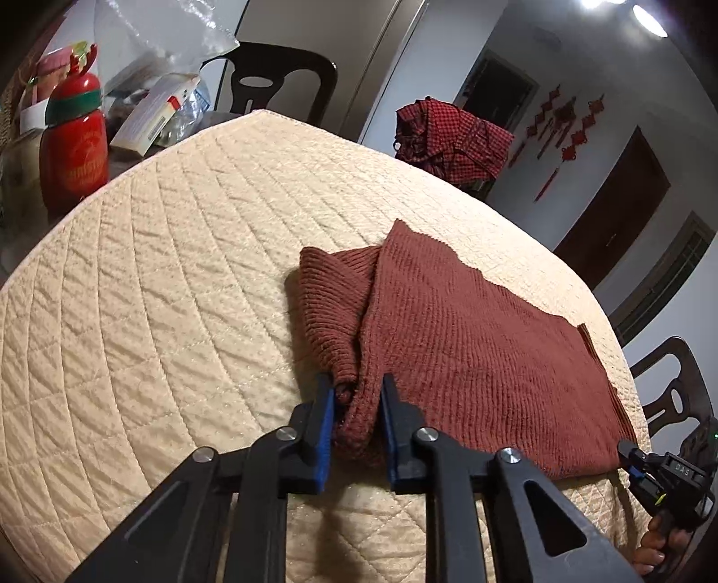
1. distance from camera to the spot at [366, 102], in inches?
Approx. 30.8 in
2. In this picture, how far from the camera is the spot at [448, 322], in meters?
Approx. 0.176 m
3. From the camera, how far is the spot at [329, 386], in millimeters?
Approx. 111 mm
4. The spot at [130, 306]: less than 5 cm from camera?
No
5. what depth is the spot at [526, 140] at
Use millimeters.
Approx. 2290 mm
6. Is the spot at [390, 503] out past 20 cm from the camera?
No
